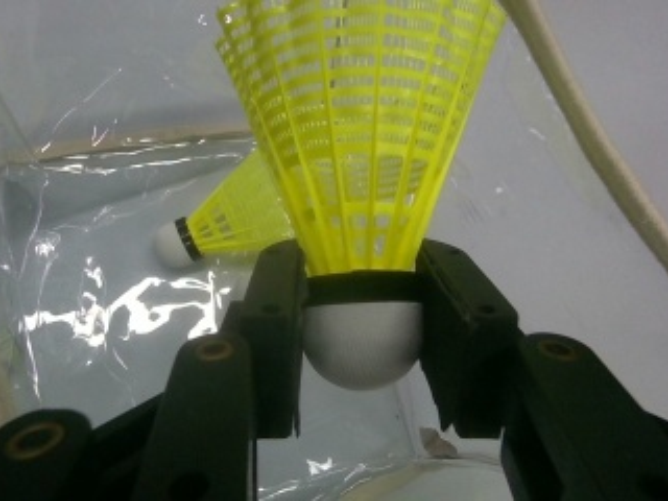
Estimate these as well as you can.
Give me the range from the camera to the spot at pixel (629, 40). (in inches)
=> 19.7 inches
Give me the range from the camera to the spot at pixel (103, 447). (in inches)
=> 2.4 inches
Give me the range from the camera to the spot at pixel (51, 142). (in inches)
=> 10.1 inches
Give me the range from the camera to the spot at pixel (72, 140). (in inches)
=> 10.3 inches
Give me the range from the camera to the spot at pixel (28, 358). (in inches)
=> 9.3 inches
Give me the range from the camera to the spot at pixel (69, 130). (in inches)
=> 10.3 inches
